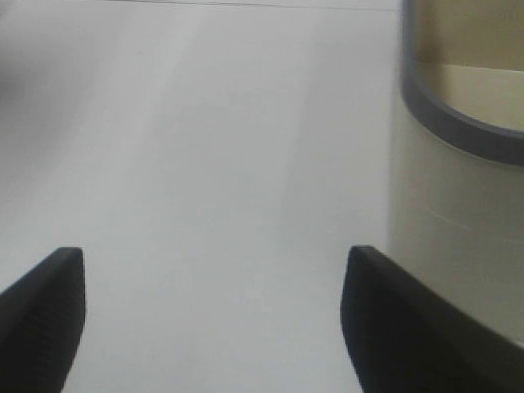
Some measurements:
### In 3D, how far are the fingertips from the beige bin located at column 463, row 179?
About 186 millimetres.

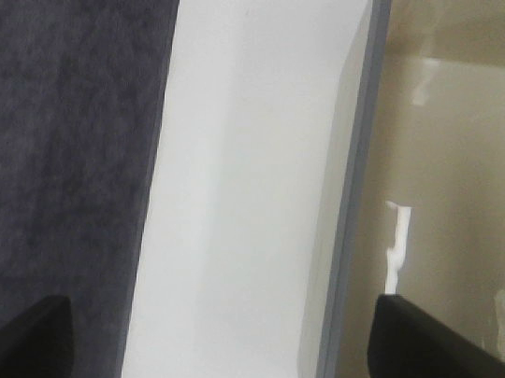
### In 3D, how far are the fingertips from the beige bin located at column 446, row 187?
About 356 millimetres.

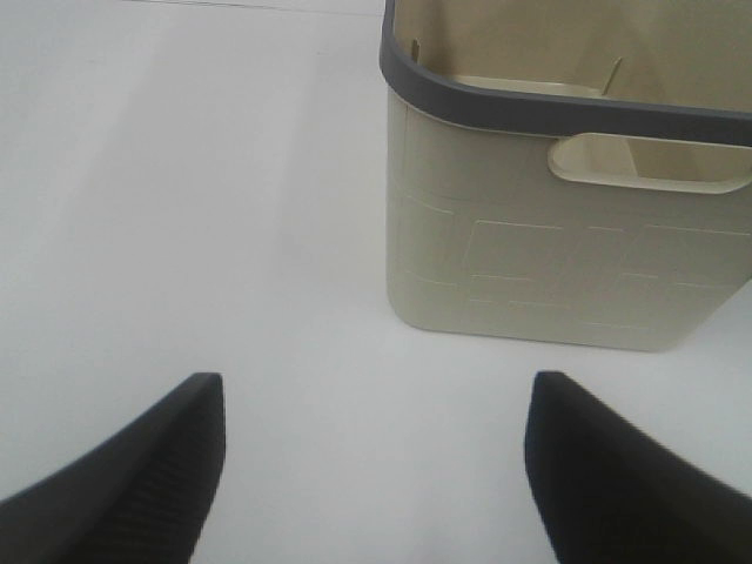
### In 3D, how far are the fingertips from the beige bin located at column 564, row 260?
About 233 millimetres.

